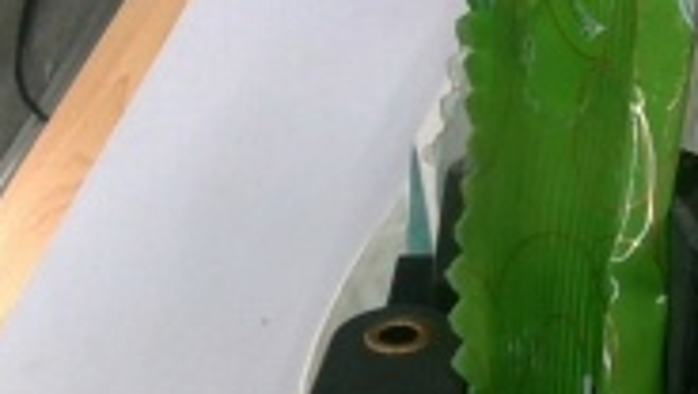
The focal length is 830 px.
**the depth at the surface at 548,232? Measure in centimeters. A rough figure will do.**
~8 centimeters

**please estimate depth for the upright green snack packet at 589,123
Measure in centimeters. A rough figure will do.**
~8 centimeters

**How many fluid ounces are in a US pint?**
16 US fluid ounces

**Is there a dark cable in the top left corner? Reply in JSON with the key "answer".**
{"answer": "yes"}

**What depth does the camera see the surface at 400,195 at? Measure in centimeters. A rough figure will do.**
~41 centimeters

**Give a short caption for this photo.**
A shiny green packet with a zigzag edge stands in front of a white surface with a wooden edge.

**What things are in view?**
In view are a green packet, a white surface, a strip of light wood, a dark cable and black parts with a brass-coloured ring.

